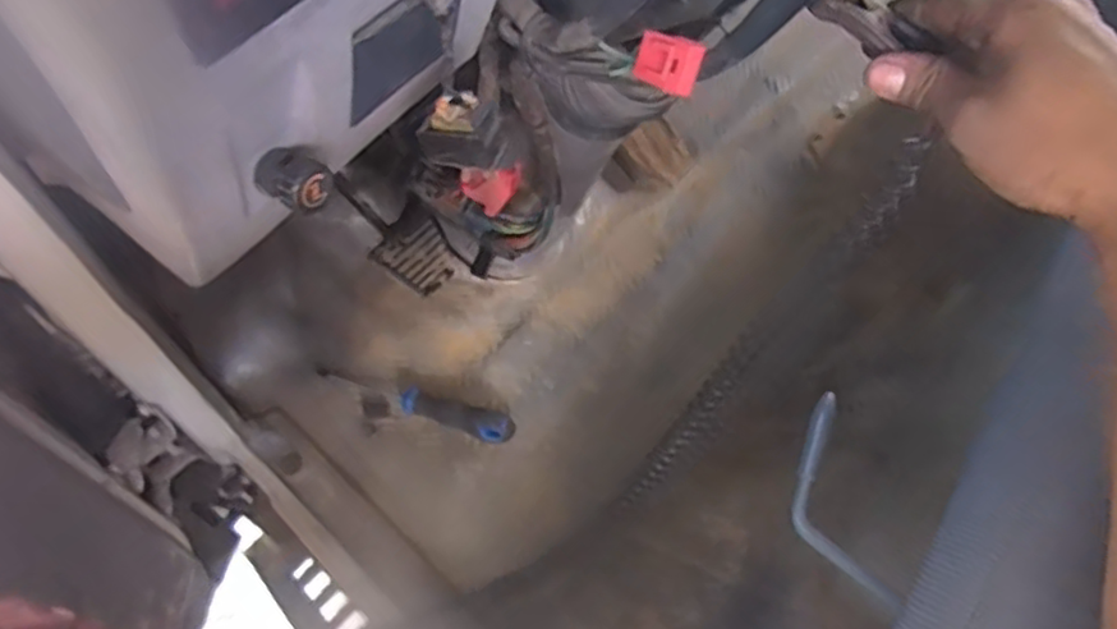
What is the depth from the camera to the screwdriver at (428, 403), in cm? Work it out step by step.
Opposite edges: (319, 374), (506, 413)
Real span parallel to the image plane: about 18.9 cm
Span in the image = sqrt((506 - 319)^2 + (413 - 374)^2) = 191 px
Focal length: about 760 px
Depth = focal length * real span / span in the image = 760 * 18.9 / 191 = 75.2 cm
